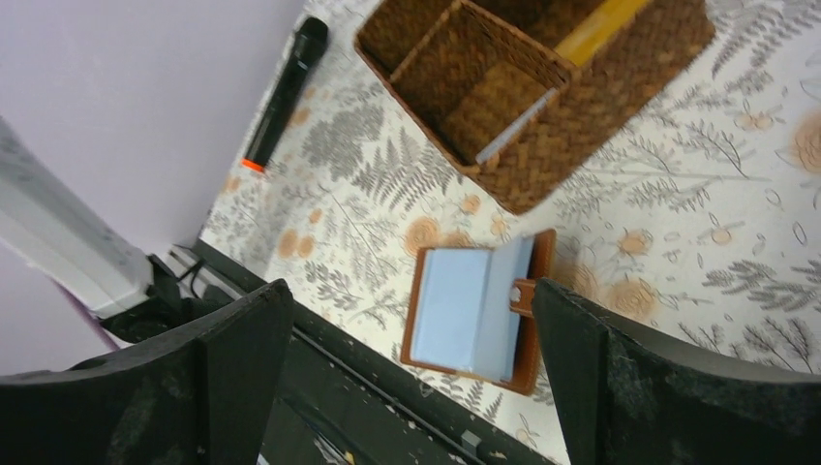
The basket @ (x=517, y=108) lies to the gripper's right.
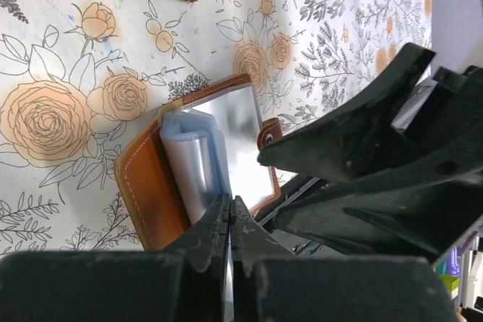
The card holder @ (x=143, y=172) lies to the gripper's left.
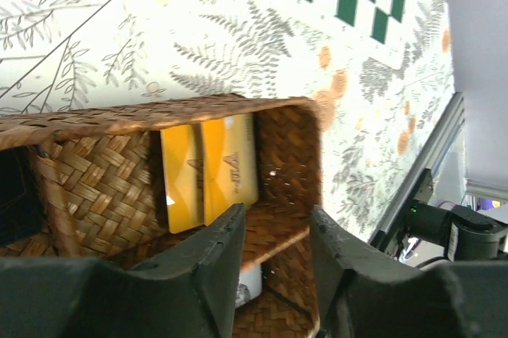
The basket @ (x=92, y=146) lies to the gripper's left.
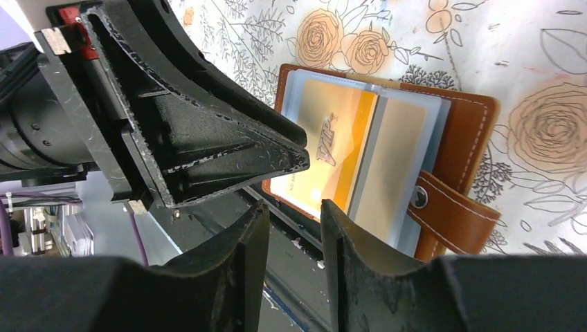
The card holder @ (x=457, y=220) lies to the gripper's right.
